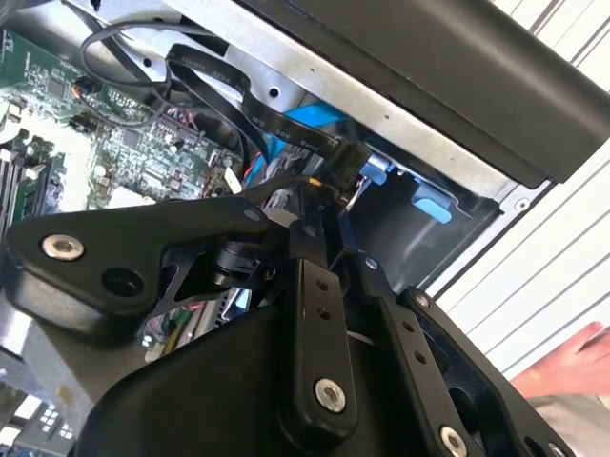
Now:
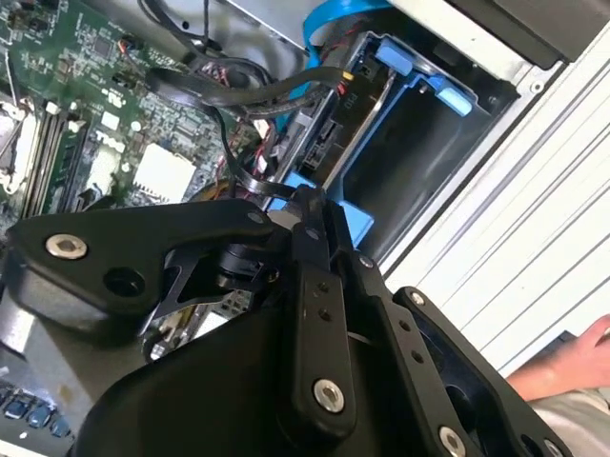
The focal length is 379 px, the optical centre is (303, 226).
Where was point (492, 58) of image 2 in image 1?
[472, 177]
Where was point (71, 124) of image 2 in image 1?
[28, 171]
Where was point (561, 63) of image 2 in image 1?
[549, 182]
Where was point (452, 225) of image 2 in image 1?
hidden
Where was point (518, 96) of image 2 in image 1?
[502, 213]
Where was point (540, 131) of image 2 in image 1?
hidden
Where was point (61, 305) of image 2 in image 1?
moved
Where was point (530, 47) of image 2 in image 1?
[514, 166]
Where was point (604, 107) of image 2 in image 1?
hidden
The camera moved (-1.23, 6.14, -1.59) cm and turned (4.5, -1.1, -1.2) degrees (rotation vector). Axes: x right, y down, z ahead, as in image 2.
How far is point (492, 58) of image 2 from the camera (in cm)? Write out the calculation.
In image 1: (472, 177)
Lens distortion: small
Corrected for the turn = (472, 177) rotated by (-4.5, 1.1, 1.2) degrees = (480, 210)
Parallax in y = 210 - 58 = 152 px
Pixels from centre = 210 - 226 = -16 px
Depth = (focal length * move down - pixels from centre * move ahead) / parallax = (379 * 6.14 - (-16) * (-1.59)) / 152 = (2327.06 - 25.44) / 152 = 2301.62 / 152 = 15.1 cm
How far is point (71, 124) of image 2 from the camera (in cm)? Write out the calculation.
In image 1: (28, 171)
Lens distortion: small
Corrected for the turn = (28, 171) rotated by (-4.5, 1.1, 1.2) degrees = (42, 196)
Parallax in y = 196 - 124 = 72 px
Pixels from centre = 196 - 226 = -30 px
Depth = (focal length * move down - pixels from centre * move ahead) / parallax = (379 * 6.14 - (-30) * (-1.59)) / 72 = (2327.06 - 47.7) / 72 = 2279.36 / 72 = 31.7 cm
